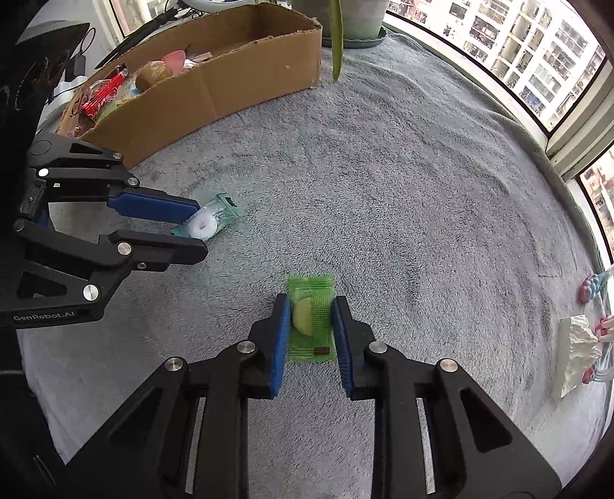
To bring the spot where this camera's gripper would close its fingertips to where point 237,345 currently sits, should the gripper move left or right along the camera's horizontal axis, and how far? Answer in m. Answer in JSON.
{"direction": "left", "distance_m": 0.026}

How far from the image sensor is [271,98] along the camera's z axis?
0.593ft

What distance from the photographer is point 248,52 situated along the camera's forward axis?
122mm

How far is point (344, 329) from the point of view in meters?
0.089

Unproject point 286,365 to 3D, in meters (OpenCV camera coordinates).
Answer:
(-0.012, 0.067, 0.115)

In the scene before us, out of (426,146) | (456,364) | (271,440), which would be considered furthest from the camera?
(426,146)

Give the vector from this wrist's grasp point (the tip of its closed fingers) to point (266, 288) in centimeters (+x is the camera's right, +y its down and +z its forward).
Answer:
(-2.5, -1.1, 0.0)

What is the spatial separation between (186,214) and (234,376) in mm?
106

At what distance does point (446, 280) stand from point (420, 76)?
0.241m

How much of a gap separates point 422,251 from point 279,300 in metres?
0.093

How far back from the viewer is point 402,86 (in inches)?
7.71

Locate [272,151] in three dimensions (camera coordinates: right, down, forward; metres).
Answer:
(-0.026, -0.066, 0.161)

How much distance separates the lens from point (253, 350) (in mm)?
73

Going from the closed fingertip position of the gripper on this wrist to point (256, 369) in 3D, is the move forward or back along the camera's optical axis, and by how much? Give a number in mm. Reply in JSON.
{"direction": "back", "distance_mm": 60}

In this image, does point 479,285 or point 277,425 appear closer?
point 277,425

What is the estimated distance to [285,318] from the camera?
98 millimetres

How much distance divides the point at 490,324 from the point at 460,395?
0.109 m

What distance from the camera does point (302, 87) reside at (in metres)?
0.182

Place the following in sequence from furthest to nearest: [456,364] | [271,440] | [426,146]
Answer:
[426,146]
[271,440]
[456,364]

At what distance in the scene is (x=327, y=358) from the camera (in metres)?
0.114

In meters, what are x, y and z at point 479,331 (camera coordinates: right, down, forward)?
(0.114, 0.060, 0.119)

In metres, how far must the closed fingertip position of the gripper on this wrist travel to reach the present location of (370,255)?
0.046

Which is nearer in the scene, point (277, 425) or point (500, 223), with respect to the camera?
point (277, 425)

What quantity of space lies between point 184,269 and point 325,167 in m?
0.115

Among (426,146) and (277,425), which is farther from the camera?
(426,146)

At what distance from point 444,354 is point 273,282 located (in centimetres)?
11.5

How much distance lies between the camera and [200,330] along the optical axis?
12.0 centimetres
